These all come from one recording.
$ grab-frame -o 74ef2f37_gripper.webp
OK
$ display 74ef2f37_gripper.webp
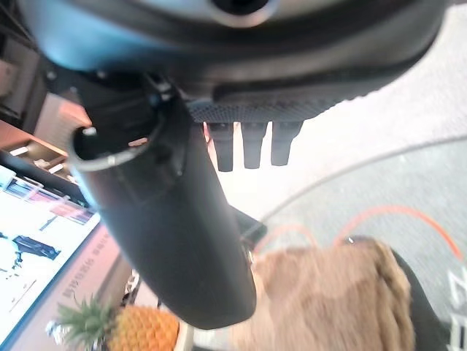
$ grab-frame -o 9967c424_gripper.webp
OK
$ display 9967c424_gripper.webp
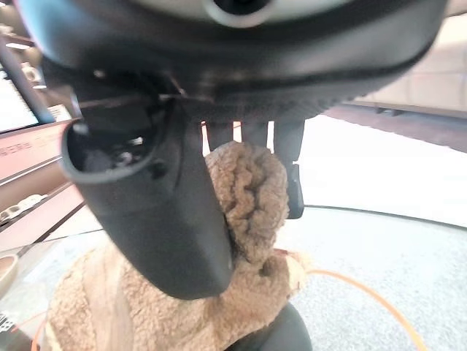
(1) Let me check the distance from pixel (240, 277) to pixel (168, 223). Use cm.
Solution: 4.8
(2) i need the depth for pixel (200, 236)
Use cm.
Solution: 6.6
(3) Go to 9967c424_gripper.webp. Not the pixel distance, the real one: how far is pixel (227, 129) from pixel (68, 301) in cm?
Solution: 14.8
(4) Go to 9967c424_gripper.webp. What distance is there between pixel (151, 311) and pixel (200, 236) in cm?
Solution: 7.6
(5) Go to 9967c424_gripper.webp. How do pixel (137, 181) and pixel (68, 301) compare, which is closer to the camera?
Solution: pixel (137, 181)
